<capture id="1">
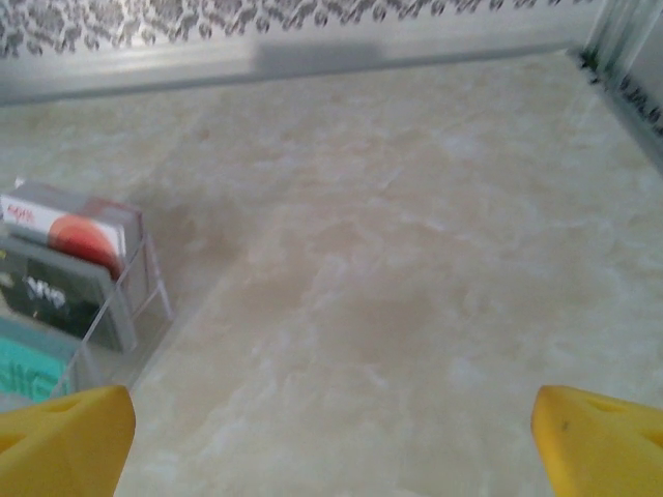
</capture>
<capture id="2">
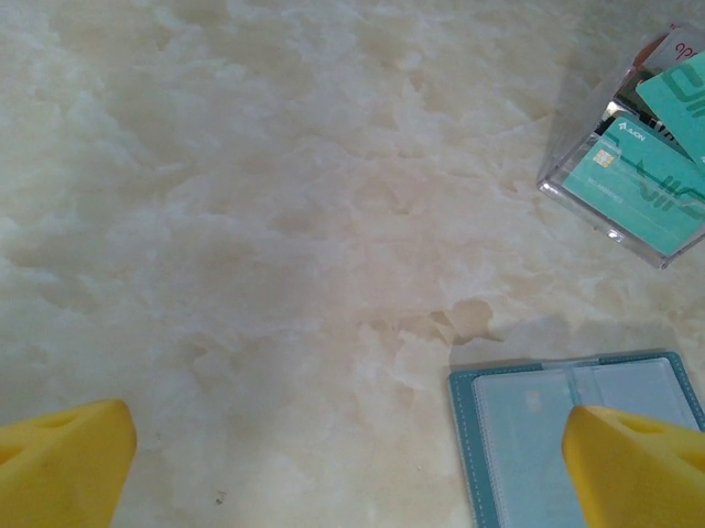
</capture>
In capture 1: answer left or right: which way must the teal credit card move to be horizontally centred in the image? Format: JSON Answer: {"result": "right"}
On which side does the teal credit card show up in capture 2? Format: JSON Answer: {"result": "right"}
